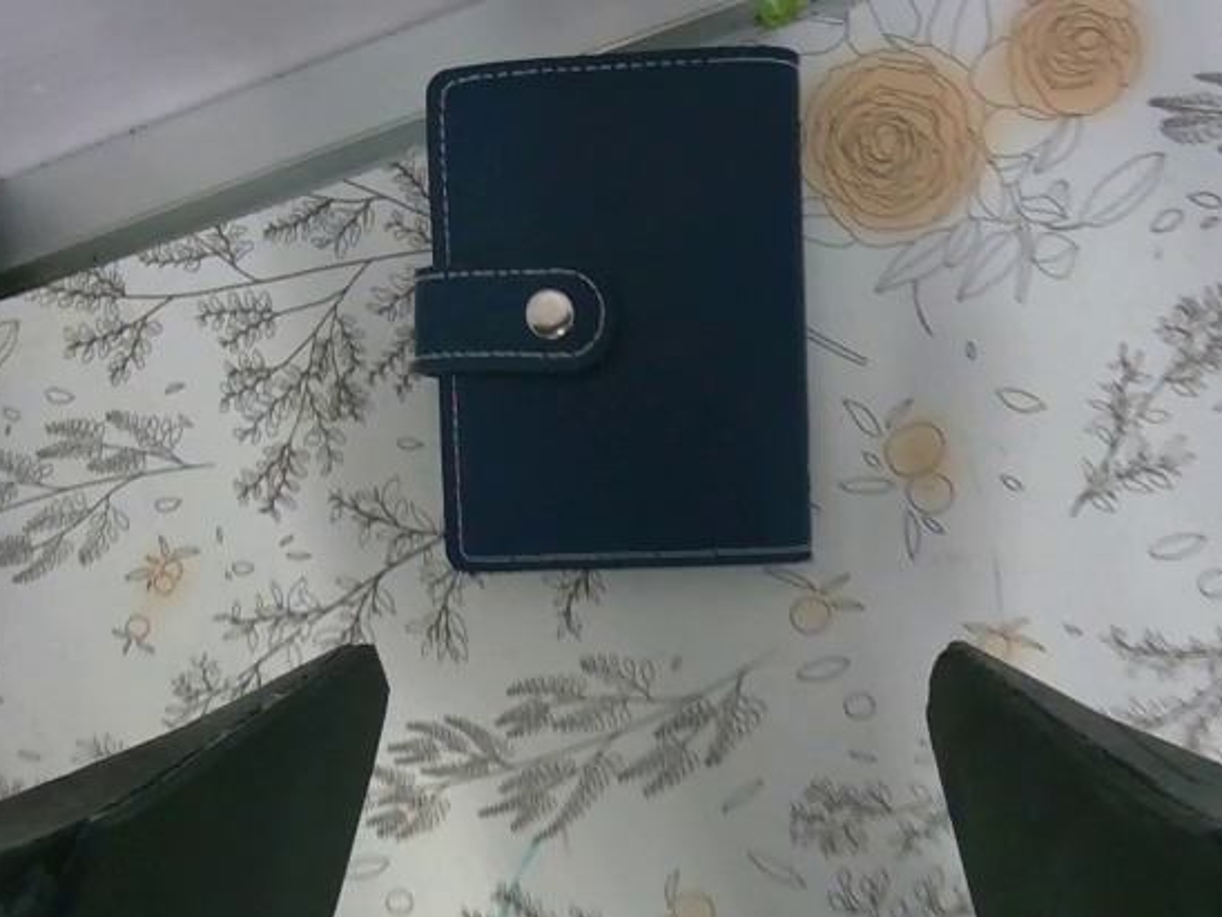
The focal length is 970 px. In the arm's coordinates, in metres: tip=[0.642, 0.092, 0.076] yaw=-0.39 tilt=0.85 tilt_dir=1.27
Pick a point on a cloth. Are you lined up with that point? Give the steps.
Cloth: at (1200, 402)
Where the gripper would land if lowered straight down: (685, 619)
Error right in the picture ~ 0.109 m
Error up in the picture ~ 0.047 m
Picture right, in the arm's axes = (cos(yaw), sin(yaw)) = (cos(-0.39), sin(-0.39)) = (0.925, -0.380)
Picture up, in the arm's axes = (-sin(yaw), cos(yaw)) = (0.380, 0.925)
Move = error right * picture right + error up * picture up = 0.109 * (0.925, -0.380) + 0.047 * (0.380, 0.925) = (0.119, 0.002) m
Target = tip + move = (0.642, 0.092) + (0.119, 0.002) = (0.761, 0.094) m
Length of the move = sqrt(0.119**2 + 0.002**2) = 0.119 m
Lined up (within 0.02 m)? 0.119 >= 0.02, so no
